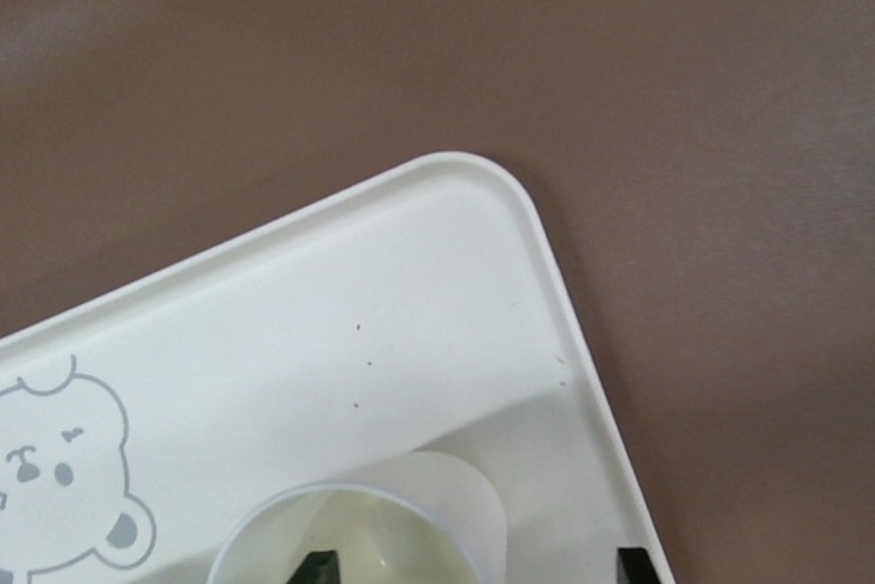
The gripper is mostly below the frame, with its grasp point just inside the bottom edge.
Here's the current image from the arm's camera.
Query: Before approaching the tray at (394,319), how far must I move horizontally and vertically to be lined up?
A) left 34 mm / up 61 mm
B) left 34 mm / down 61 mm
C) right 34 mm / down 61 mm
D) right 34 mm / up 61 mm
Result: A
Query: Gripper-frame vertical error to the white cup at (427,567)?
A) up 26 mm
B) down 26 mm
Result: B
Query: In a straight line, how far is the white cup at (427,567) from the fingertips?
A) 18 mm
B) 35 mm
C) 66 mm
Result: C
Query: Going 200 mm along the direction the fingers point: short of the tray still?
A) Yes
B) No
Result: B
